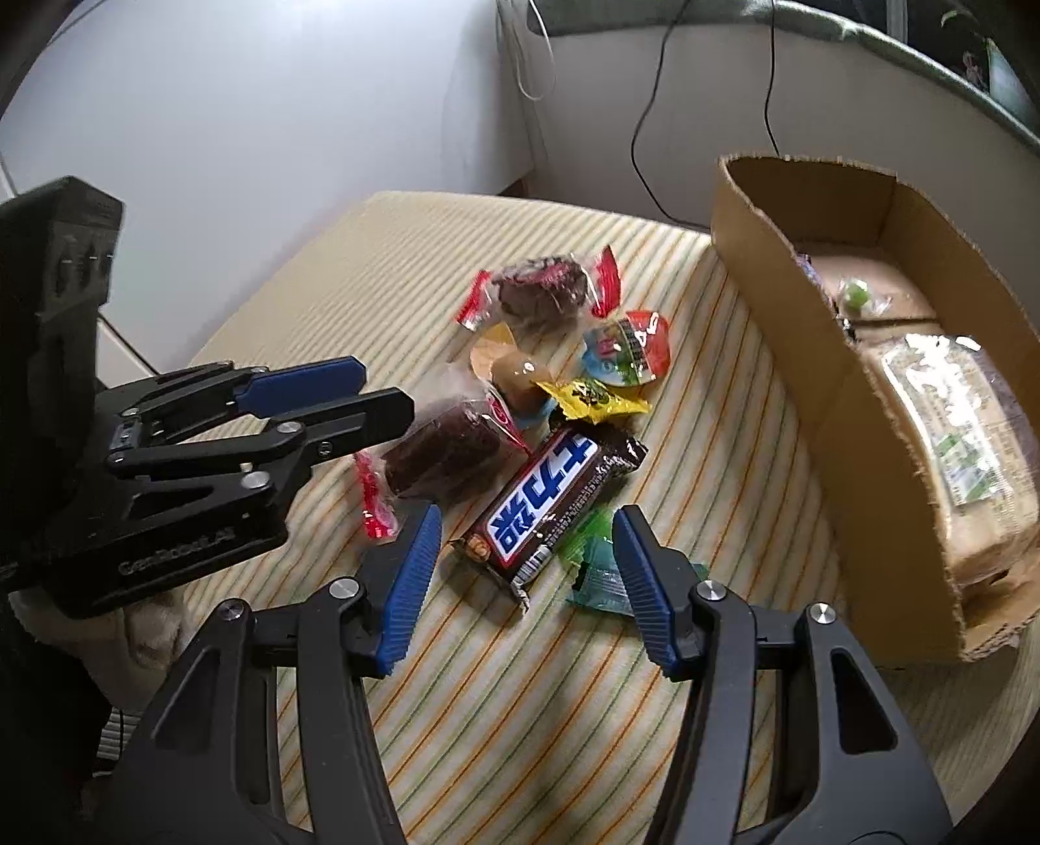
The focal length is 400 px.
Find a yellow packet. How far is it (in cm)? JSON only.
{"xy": [586, 397], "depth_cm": 14.7}
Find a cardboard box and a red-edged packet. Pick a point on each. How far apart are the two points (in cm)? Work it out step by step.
Cardboard box: pixel (778, 209), depth ≈ 18.9 cm
Red-edged packet: pixel (539, 292), depth ≈ 17.9 cm
Gap across the image ≈ 16.7 cm
Depth gap = 18.9 - 17.9 = 1.0 cm
Distance = √(gap across the image² + depth gap²) = √(16.7² + 1.0²) = 16.7 cm
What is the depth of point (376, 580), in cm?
7.6
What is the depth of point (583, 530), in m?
0.139
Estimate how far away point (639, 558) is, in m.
0.087
